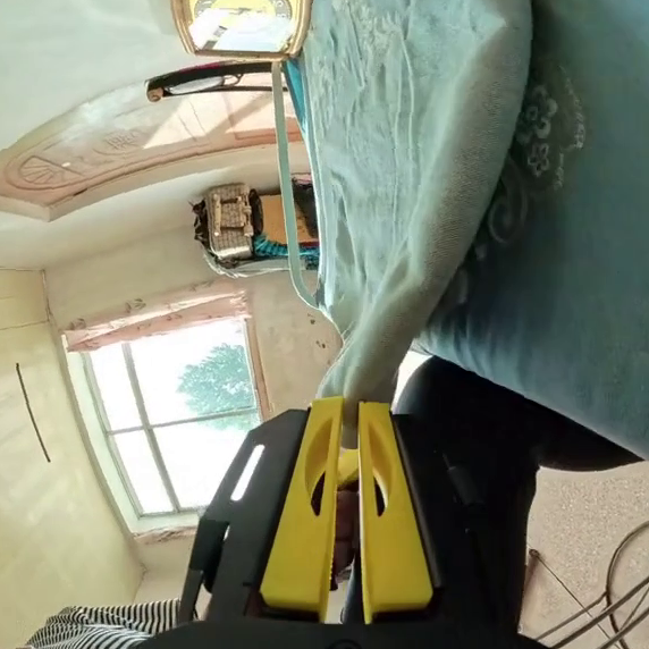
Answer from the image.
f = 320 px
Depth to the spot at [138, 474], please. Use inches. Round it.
Around 138 in.

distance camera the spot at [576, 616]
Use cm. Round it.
It's roughly 47 cm from the lens.

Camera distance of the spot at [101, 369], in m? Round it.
About 3.34 m from the camera.

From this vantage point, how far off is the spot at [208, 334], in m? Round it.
Estimated at 3.39 m.

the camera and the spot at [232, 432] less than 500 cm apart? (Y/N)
Y

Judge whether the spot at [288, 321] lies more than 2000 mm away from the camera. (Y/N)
Y

